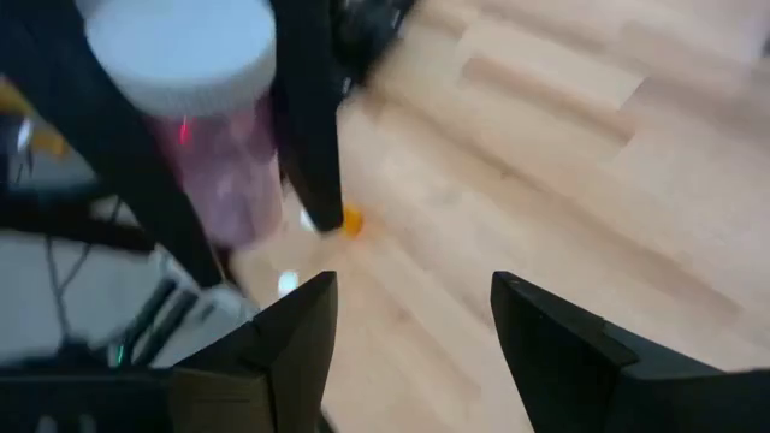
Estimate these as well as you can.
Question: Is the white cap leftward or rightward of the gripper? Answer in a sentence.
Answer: The lateral correction needed for the white cap is to the left.

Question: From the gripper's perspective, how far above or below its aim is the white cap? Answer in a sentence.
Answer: From the hand camera's perspective, the white cap is offset from the gripper centerline by 5.9 cm up.

